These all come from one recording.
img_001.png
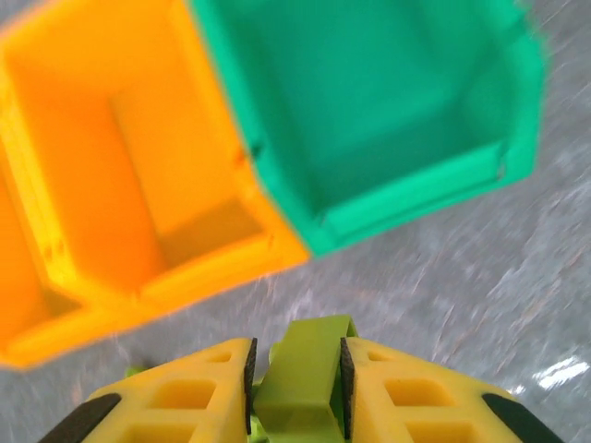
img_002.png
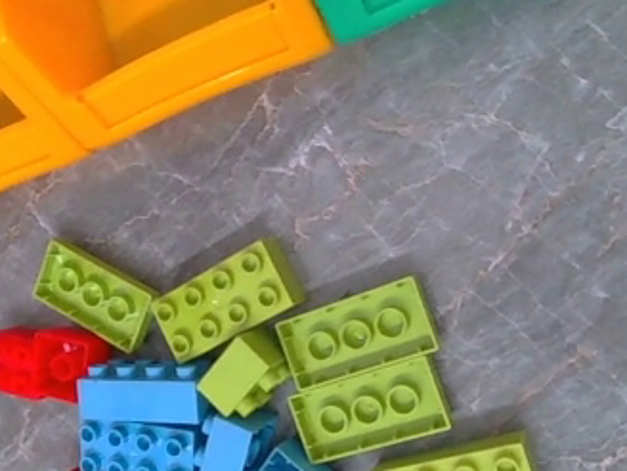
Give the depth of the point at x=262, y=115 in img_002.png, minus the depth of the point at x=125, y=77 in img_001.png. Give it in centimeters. 8.2 centimeters
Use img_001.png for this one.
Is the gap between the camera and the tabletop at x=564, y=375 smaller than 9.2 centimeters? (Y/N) N
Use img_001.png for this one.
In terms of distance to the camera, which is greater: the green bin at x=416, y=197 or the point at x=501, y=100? the green bin at x=416, y=197
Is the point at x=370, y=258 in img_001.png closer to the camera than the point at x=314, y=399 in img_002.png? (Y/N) Y
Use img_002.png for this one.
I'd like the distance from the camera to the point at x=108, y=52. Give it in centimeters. around 35.4 centimeters
